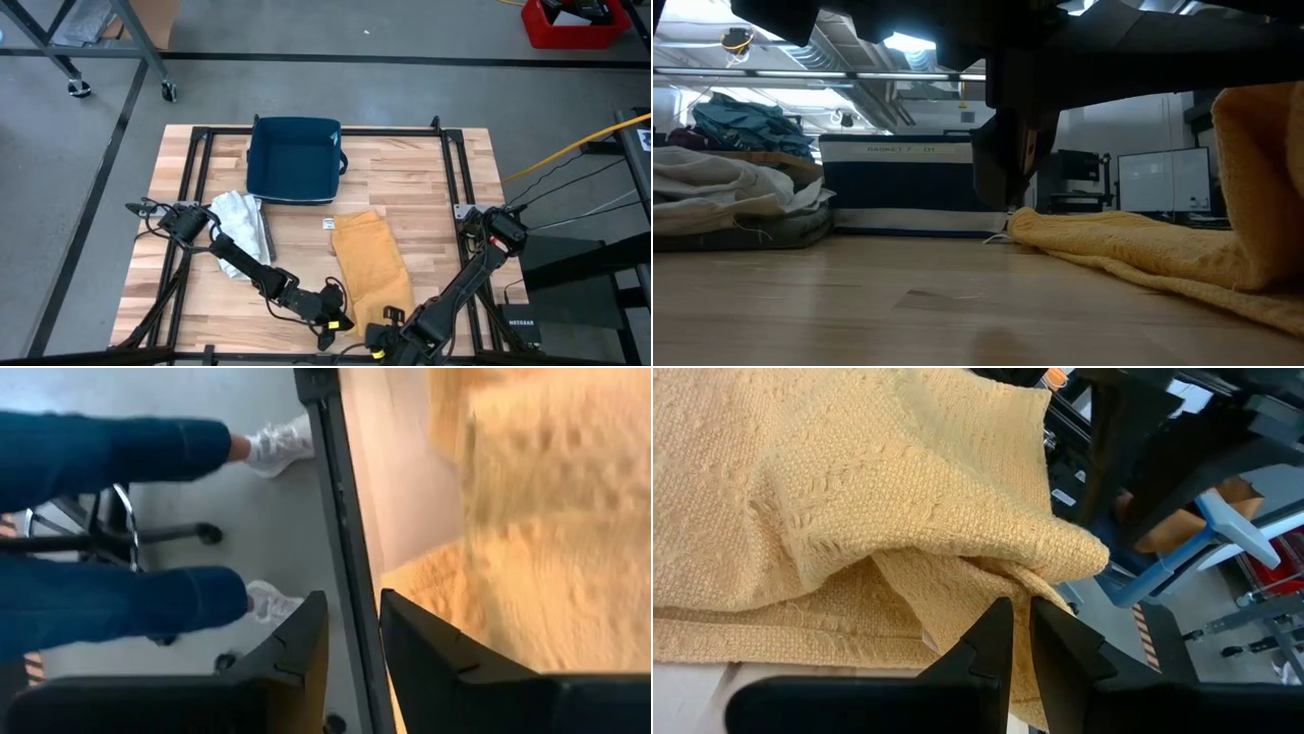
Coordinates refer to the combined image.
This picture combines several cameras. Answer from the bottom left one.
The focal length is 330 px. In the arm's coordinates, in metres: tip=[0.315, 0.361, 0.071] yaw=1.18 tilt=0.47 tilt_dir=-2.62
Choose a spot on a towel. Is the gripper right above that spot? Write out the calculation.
Towel: pixel (549, 551)
Where the gripper would land: (390, 579)
Error right in the picture ≈ 0.054 m
Error up in the picture ≈ 0.021 m
Picture right, in the arm's axes = (cos(yaw), sin(yaw)) = (cos(1.18), sin(1.18)) = (0.381, 0.925)
Picture up, in the arm's axes = (-sin(yaw), cos(yaw)) = (-0.925, 0.381)
Move = error right × picture right + error up × picture up = 0.054 × (0.381, 0.925) + 0.021 × (-0.925, 0.381) = (0.001, 0.058) m
Goal = tip + move = (0.315, 0.361) + (0.001, 0.058) = (0.316, 0.419) m
Length of the move = √(0.001² + 0.058²) = 0.058 m
Lined up (within 0.02 m)? 0.058 ≥ 0.02, so no
